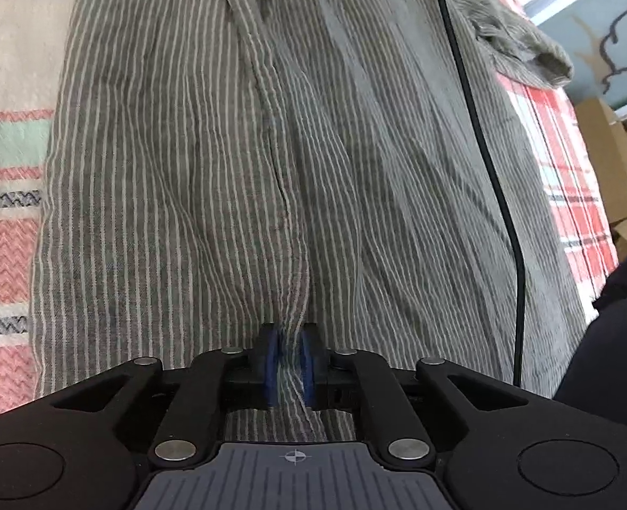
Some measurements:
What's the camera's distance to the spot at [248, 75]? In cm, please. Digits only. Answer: 14.4
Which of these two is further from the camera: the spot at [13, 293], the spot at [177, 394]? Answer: spot at [13, 293]
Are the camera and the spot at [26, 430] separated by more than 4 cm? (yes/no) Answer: Yes.
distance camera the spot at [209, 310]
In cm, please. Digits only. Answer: 13.4
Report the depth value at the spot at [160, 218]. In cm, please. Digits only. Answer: 13.4
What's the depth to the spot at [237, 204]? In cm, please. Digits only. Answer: 14.2
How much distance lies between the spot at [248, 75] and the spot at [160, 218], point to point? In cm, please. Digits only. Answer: 6.6
